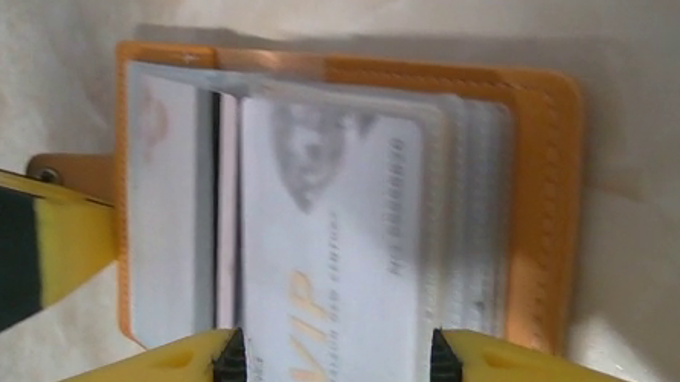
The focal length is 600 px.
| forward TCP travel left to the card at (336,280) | 2.7 cm |
